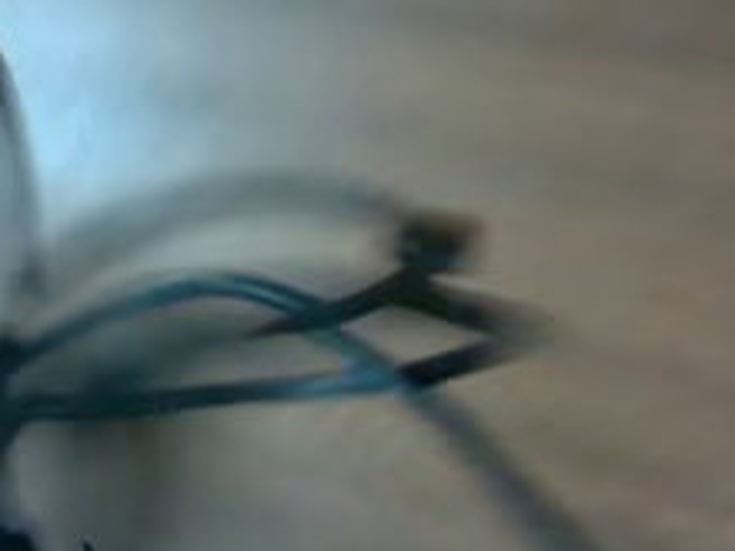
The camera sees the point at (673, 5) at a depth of 38.9 centimeters.
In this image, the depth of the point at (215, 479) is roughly 42.1 centimeters.
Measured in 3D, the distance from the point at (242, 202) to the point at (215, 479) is 10.8 centimeters.
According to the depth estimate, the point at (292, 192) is 41.8 centimeters from the camera.
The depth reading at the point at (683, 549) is 38.3 centimeters.
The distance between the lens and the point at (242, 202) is 42.2 centimeters.
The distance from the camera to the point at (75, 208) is 44.0 centimeters.
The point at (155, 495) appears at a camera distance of 42.6 centimeters.
